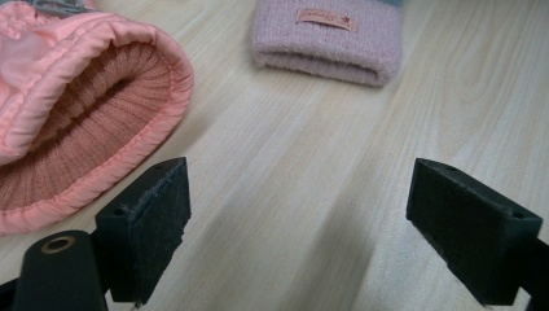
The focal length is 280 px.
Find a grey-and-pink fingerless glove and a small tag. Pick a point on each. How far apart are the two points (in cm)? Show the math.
Grey-and-pink fingerless glove: at (332, 39), depth ~ 14.0 cm
Small tag: at (326, 17), depth ~ 14.4 cm
Offset across the image ~ 1.3 cm
Depth offset = 14.4 - 14.0 = 0.4 cm
Straight-line distance = sqrt(offset across the image**2 + depth offset**2) = sqrt(1.3**2 + 0.4**2) = 1.4 cm
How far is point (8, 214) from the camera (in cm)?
10.0
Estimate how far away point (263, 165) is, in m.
0.13
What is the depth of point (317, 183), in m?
0.13
